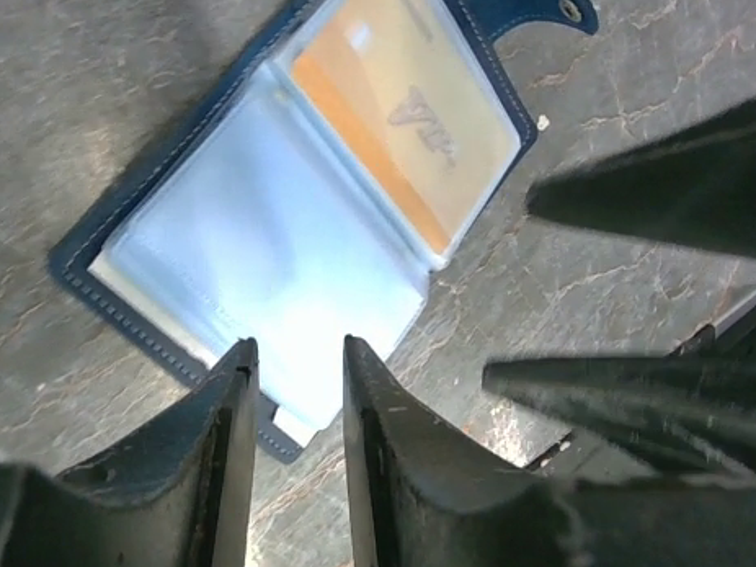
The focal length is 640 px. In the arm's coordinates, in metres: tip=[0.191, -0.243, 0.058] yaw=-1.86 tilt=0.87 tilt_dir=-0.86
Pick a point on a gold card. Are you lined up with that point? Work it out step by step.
Gold card: pixel (382, 71)
Where the gripper would land if lowered vertically: (221, 322)
Error right in the picture ≈ 0.056 m
Error up in the picture ≈ 0.073 m
Picture right, in the arm's axes = (cos(yaw), sin(yaw)) = (cos(-1.86), sin(-1.86)) = (-0.285, -0.958)
Picture up, in the arm's axes = (-sin(yaw), cos(yaw)) = (0.958, -0.285)
Move = error right × picture right + error up × picture up = 0.056 × (-0.285, -0.958) + 0.073 × (0.958, -0.285) = (0.054, -0.074) m
Goal = tip + move = (0.191, -0.243) + (0.054, -0.074) = (0.245, -0.317) m
Distance to move = √(0.054² + (-0.074)²) = 0.092 m
Lined up (within 0.02 m)? 0.092 ≥ 0.02, so no
